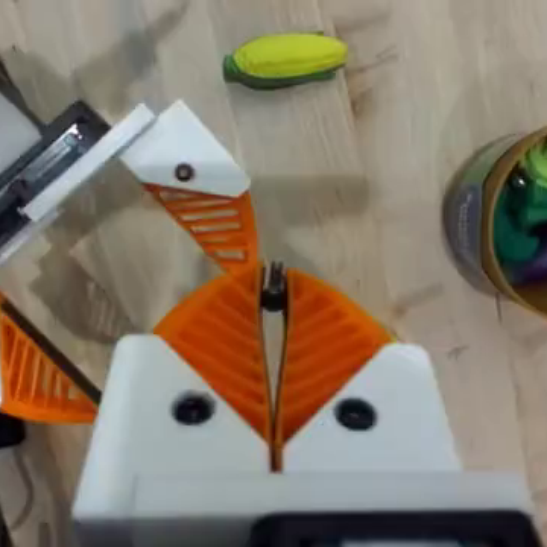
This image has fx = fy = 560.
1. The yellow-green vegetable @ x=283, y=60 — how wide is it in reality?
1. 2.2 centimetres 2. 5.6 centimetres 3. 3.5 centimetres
3. 3.5 centimetres
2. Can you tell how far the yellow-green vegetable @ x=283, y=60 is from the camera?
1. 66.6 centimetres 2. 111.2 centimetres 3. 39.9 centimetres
3. 39.9 centimetres
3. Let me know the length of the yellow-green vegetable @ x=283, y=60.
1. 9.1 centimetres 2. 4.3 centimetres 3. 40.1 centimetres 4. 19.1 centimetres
1. 9.1 centimetres
